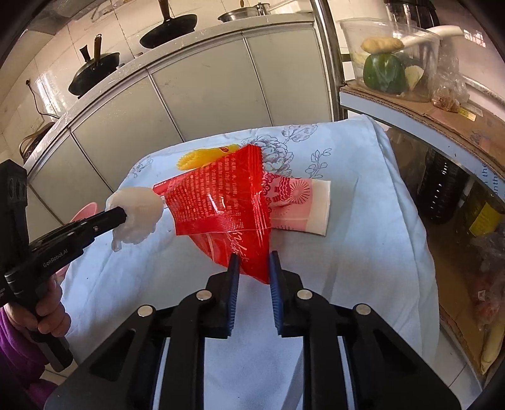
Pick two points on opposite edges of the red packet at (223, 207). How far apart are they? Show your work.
Actual span ~ 8.1 cm
Edge pixels: (205, 165), (253, 277)
Span in pixels = sqrt((253 - 205)**2 + (277 - 165)**2) = 122 px
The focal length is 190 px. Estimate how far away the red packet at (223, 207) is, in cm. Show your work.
Depth = focal length * actual span / span in pixels = 190 * 8.1 / 122 = 12.6 cm
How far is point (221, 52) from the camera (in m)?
0.56
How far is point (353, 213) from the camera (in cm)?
17.0
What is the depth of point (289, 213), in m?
0.18
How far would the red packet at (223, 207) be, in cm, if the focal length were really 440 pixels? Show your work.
Depth = focal length * actual span / span in pixels = 440 * 8.1 / 122 = 29.2 cm
